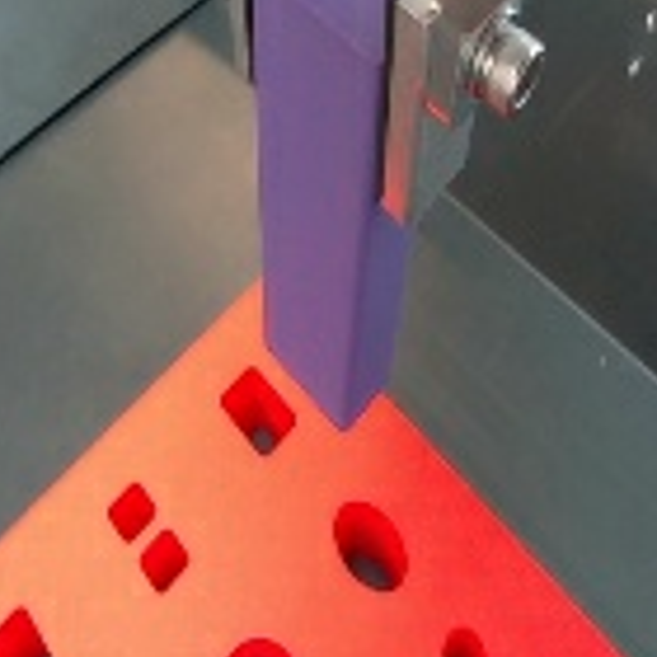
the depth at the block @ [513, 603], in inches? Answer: 12.9 in
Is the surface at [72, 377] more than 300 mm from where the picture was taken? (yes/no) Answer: yes
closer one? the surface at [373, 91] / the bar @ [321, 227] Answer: the surface at [373, 91]
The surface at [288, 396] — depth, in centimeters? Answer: 37.1 cm
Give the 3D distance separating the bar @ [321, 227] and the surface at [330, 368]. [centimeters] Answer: 3.8 cm
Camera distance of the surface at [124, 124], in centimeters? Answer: 52.3 cm
